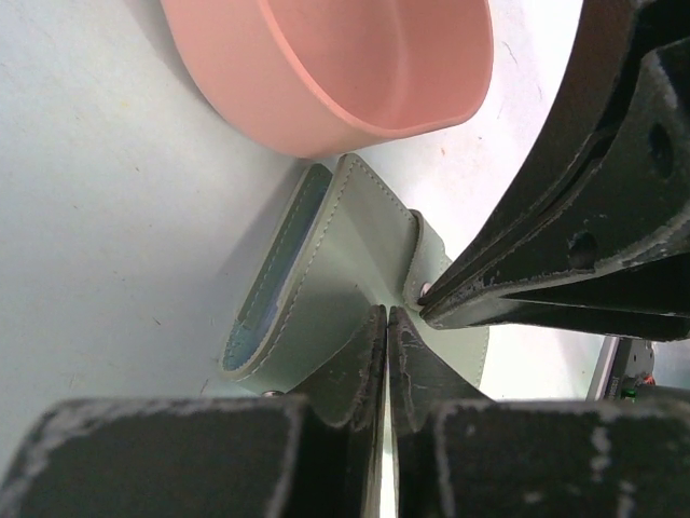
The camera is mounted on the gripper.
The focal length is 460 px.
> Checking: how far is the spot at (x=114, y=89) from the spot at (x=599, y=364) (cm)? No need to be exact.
36 cm.
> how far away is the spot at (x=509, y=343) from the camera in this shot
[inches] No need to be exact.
10 in.
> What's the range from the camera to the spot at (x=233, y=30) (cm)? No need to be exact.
10 cm.
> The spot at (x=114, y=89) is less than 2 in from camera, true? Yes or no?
No.
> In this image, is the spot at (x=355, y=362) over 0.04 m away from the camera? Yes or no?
Yes.
